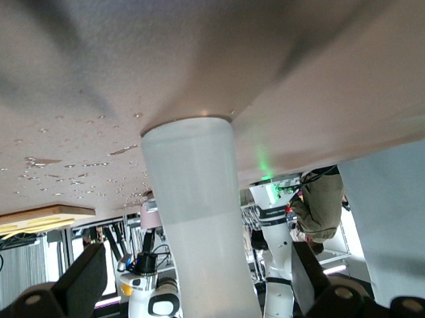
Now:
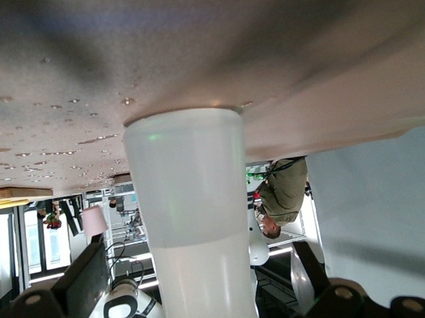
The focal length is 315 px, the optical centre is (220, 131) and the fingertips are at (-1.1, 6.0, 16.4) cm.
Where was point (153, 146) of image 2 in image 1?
[161, 152]
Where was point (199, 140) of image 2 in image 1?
[194, 146]
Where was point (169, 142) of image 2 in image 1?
[172, 149]
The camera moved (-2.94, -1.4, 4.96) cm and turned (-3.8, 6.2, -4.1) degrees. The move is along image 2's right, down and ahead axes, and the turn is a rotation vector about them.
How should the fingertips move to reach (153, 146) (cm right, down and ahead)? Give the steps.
Same point in image 1: (161, 152)
Lens distortion: small
Without the rotation = (161, 152) rotated by (3.8, -6.2, 4.1) degrees = (124, 126)
Parallax in x = 124 - 153 = -29 px
Pixels from centre = 124 - 220 = -96 px
Depth = (focal length * move right - pixels from centre * move ahead) / parallax = (315 * (-2.94) - (-96) * 4.96) / (-29) = (-926.1 - (-476.16)) / (-29) = -449.94 / (-29) = 15.5 cm
Right of the camera = (x - centre x) * depth / focal length = (153 - 220) * 15.5 / 315 = -3.3 cm
Down from the camera = (y - centre y) * depth / focal length = (146 - 131) * 15.5 / 315 = 0.7 cm
Offset = (right, down, depth) - fingertips = (-3.3, 0.7, 15.5) - (-1.1, 6.0, 16.4) = (-2.2, -5.3, -0.9) cm
Would the fingertips close on that exact spot? no
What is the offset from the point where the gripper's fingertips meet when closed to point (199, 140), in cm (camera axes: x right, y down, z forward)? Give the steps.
Same point in image 1: (194, 146)
Lens distortion: small
Without the rotation = (194, 146) rotated by (3.8, -6.2, 4.1) degrees = (159, 122)
Parallax in x = 159 - 199 = -40 px
Pixels from centre = 159 - 220 = -61 px
Depth = (focal length * move right - pixels from centre * move ahead) / parallax = (315 * (-2.94) - (-61) * 4.96) / (-40) = (-926.1 - (-302.56)) / (-40) = -623.54 / (-40) = 15.6 cm
Right of the camera = (x - centre x) * depth / focal length = (199 - 220) * 15.6 / 315 = -1.0 cm
Down from the camera = (y - centre y) * depth / focal length = (140 - 131) * 15.6 / 315 = 0.4 cm
Offset = (right, down, depth) - fingertips = (-1.0, 0.4, 15.6) - (-1.1, 6.0, 16.4) = (0.1, -5.6, -0.8) cm
Would the fingertips close on that exact spot? no
